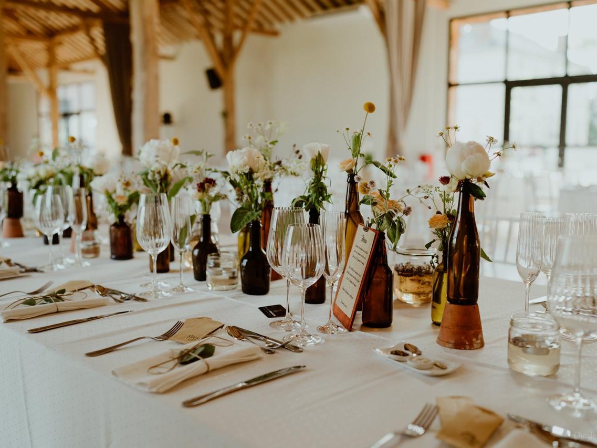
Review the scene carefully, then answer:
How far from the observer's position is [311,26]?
33.8ft

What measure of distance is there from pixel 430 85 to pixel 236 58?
3.39 meters

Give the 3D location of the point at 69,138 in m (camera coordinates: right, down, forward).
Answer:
(-0.94, -0.35, 2.38)

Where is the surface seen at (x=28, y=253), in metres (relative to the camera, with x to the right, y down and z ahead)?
(-1.05, 0.11, 2.25)

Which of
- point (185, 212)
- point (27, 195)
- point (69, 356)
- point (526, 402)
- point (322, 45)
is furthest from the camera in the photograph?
point (322, 45)

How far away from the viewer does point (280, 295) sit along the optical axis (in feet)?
5.25

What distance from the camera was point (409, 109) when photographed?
7717mm

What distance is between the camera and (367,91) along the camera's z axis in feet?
31.4

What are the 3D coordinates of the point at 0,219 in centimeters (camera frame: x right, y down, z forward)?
(-132, -2, 256)

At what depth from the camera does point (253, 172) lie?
5.26 feet

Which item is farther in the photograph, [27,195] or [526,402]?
[27,195]

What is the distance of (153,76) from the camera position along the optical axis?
276 inches

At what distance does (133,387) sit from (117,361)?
15cm

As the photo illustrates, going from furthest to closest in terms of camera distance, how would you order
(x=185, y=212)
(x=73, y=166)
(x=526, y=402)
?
(x=73, y=166) > (x=185, y=212) > (x=526, y=402)

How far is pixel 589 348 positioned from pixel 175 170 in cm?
141

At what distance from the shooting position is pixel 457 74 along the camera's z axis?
898cm

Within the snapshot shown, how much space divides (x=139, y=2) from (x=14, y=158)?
4666 mm

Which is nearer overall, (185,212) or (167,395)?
(167,395)

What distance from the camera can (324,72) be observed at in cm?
1020

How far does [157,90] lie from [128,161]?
5.21 feet

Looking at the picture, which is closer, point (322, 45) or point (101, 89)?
point (322, 45)

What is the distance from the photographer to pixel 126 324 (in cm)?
131

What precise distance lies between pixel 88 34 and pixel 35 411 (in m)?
11.5
